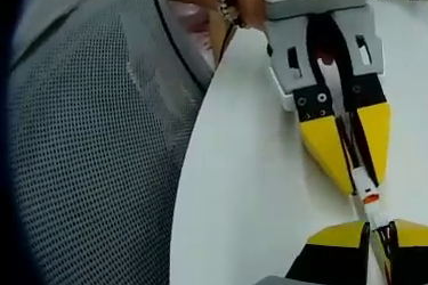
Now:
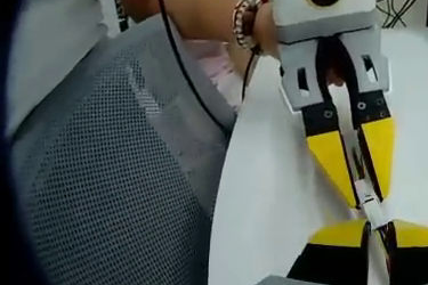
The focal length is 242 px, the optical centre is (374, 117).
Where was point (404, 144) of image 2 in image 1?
hidden
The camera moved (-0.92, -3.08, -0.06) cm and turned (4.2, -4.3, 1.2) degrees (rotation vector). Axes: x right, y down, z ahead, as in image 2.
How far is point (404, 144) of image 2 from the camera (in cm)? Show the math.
Match in image 1: hidden, so can't triangulate
Depth ~ 24.7 cm
